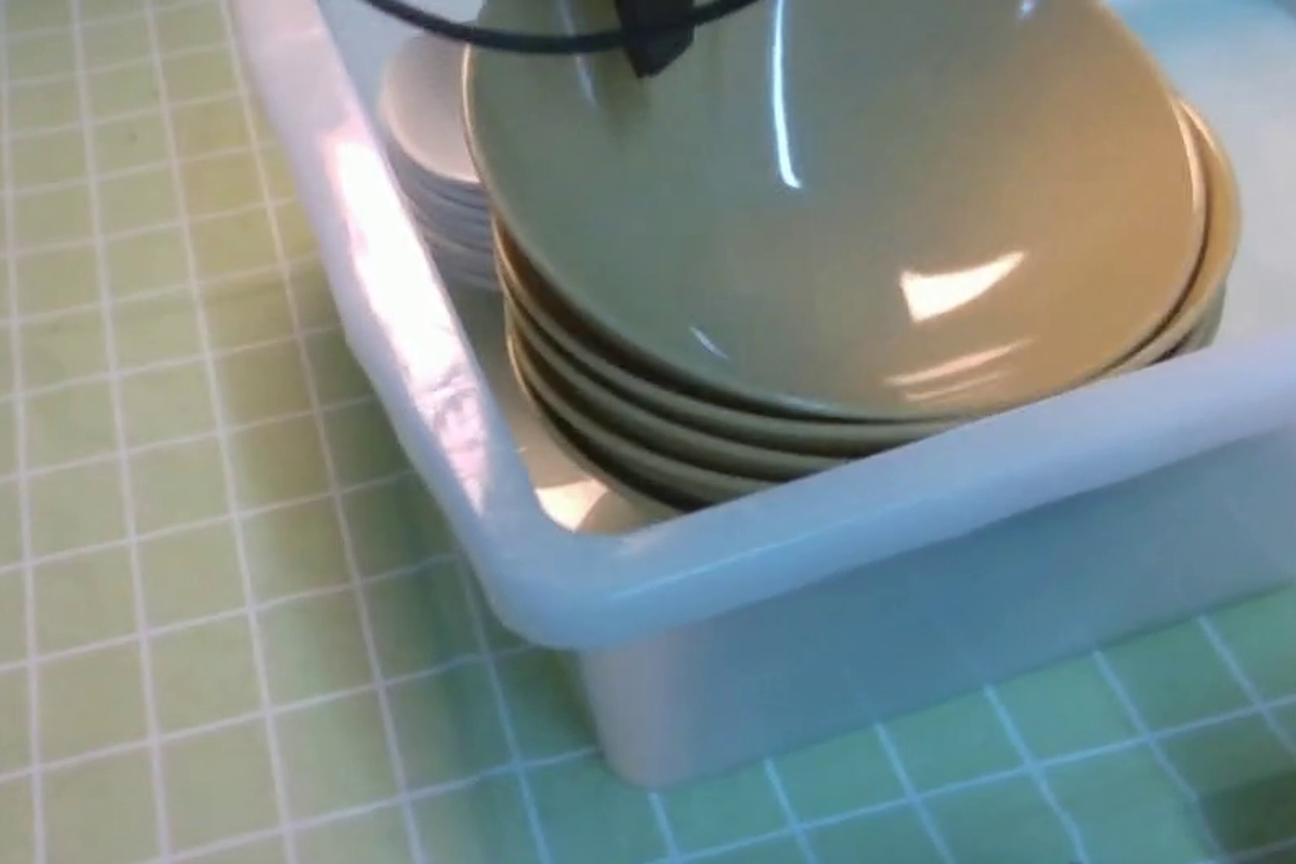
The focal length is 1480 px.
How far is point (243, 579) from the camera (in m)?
0.548
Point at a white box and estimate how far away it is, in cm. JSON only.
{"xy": [978, 489], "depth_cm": 36.1}
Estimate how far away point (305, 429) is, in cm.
59.5
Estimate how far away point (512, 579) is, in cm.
35.5
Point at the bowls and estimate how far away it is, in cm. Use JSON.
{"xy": [832, 212], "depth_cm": 50.0}
